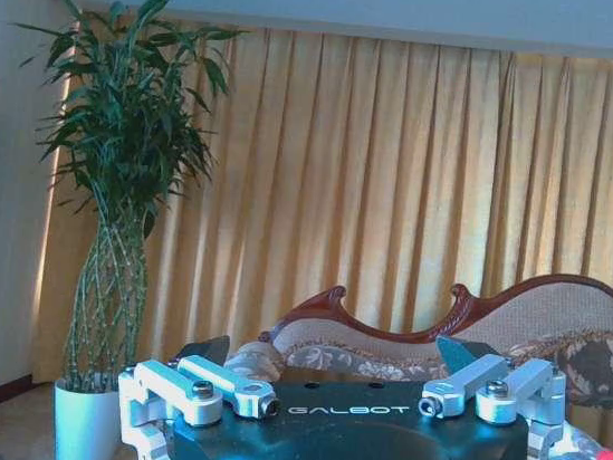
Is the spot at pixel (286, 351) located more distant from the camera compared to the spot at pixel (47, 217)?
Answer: nope
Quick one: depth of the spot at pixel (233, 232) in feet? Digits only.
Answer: 8.7
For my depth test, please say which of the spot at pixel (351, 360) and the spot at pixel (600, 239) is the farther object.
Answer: spot at pixel (600, 239)
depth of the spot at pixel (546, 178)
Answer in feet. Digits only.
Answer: 8.4
